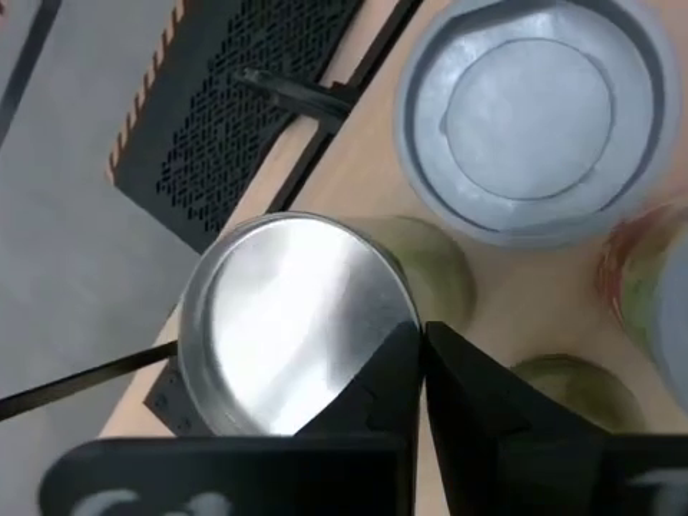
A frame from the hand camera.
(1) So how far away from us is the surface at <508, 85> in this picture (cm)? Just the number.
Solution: 10.7
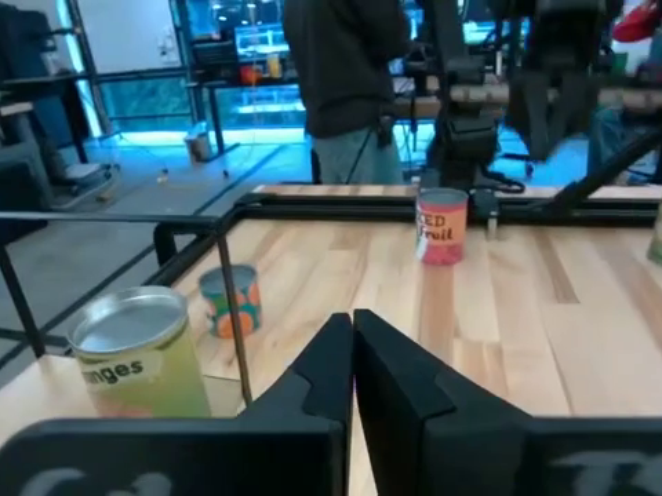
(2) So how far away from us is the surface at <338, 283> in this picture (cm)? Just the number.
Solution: 55.9
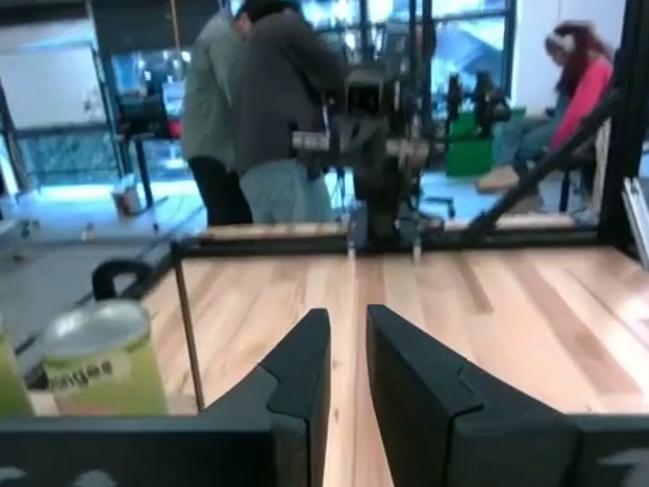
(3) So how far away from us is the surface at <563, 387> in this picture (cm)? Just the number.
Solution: 42.0
